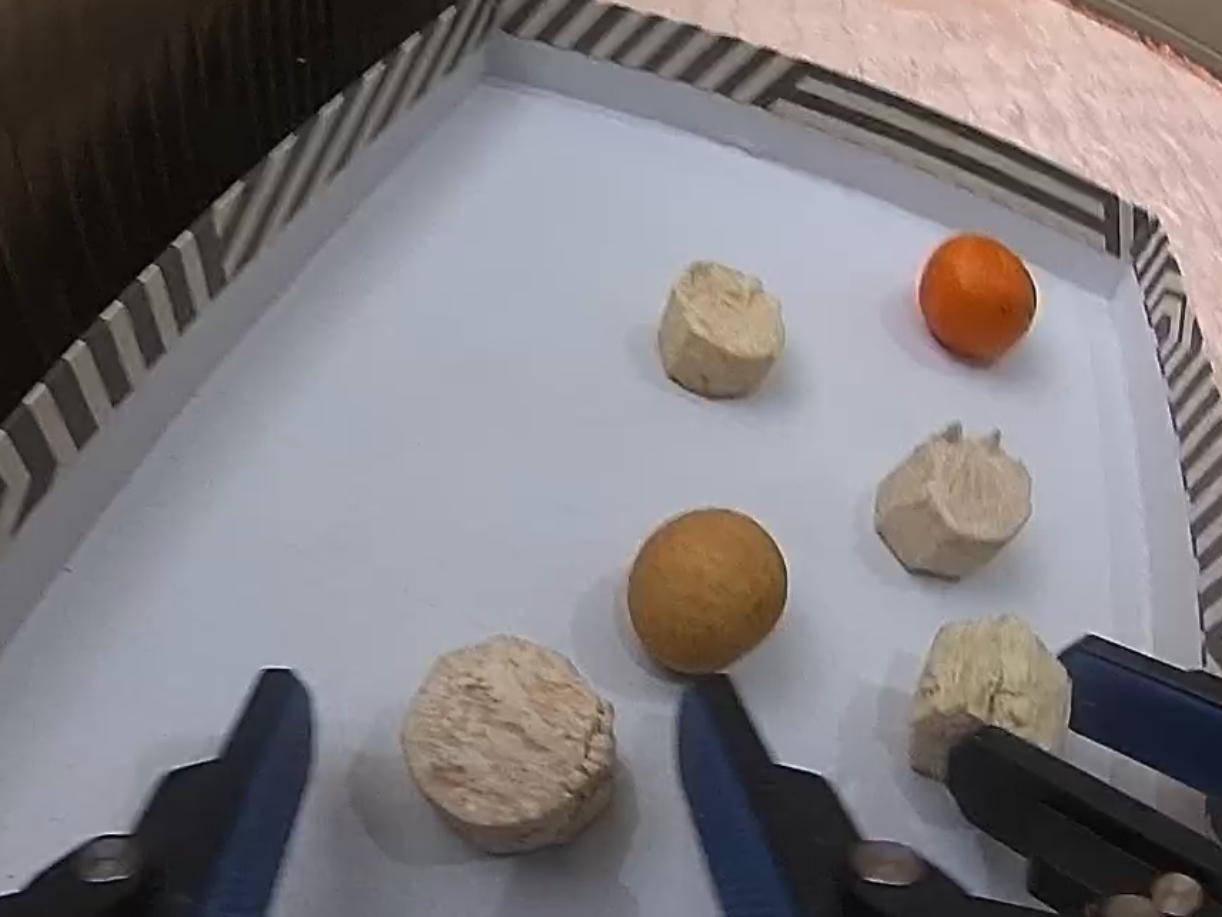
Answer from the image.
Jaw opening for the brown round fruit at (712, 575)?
1.0 inches
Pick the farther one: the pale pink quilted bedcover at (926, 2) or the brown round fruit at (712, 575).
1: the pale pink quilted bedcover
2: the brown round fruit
1: the pale pink quilted bedcover
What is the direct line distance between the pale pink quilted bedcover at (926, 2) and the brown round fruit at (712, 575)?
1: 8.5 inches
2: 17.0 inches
2: 17.0 inches
